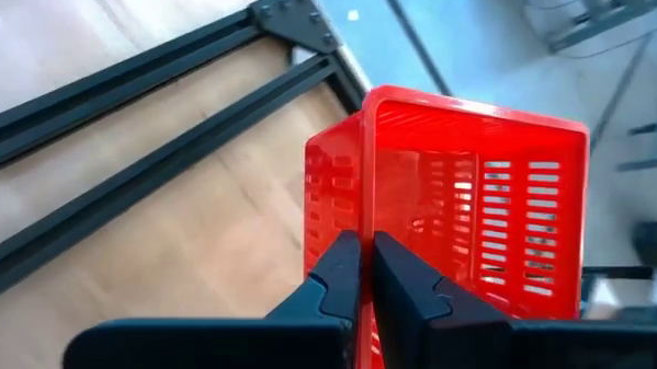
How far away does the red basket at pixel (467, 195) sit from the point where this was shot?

18.8 centimeters.

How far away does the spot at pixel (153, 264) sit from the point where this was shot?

22.5 centimeters.

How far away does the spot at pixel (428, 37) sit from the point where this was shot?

177.9 centimeters.

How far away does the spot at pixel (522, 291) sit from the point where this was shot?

17.1 centimeters.

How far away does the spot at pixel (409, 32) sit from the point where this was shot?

171.9 centimeters.

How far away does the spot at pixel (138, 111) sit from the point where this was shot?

23.8 centimeters.

